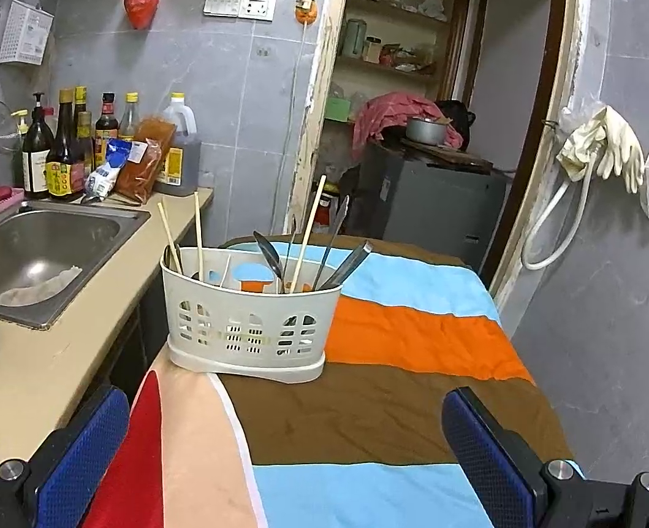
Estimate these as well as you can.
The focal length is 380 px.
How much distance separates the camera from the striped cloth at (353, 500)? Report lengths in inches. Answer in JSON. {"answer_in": 11}
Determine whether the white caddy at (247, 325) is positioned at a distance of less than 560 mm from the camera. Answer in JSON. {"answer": true}
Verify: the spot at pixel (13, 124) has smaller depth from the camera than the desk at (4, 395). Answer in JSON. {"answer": false}
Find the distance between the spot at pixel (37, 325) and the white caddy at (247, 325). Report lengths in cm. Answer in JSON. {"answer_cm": 28}
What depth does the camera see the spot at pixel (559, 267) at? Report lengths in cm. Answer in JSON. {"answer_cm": 103}
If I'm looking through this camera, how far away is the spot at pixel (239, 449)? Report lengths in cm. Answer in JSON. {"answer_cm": 31}
